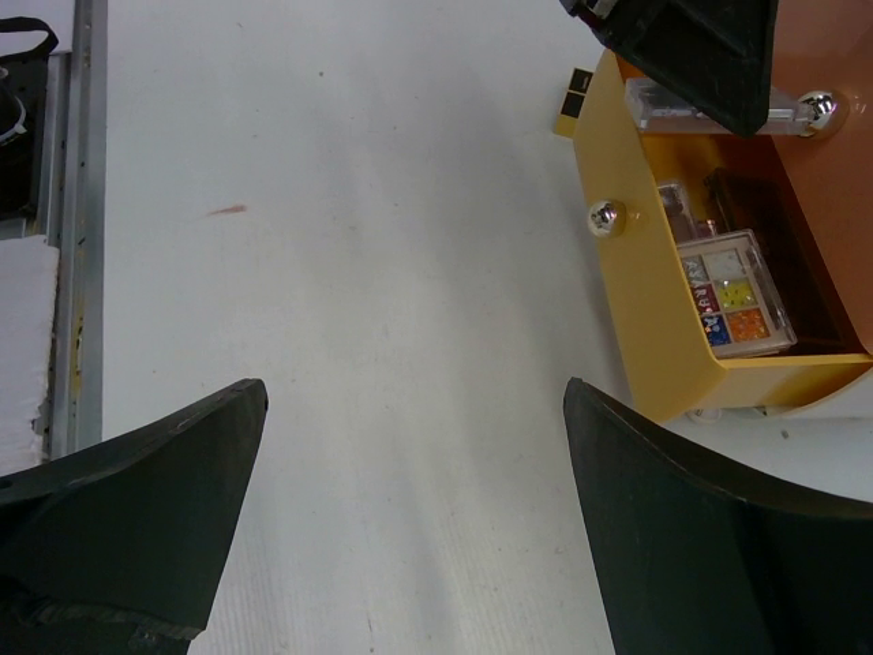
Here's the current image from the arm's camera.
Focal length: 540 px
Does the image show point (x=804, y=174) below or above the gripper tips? Above
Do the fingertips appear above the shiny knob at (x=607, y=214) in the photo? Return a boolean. False
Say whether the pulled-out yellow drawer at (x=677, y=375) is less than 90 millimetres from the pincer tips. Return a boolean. False
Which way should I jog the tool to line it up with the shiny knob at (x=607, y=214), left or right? right
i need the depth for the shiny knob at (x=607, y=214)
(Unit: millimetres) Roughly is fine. 302
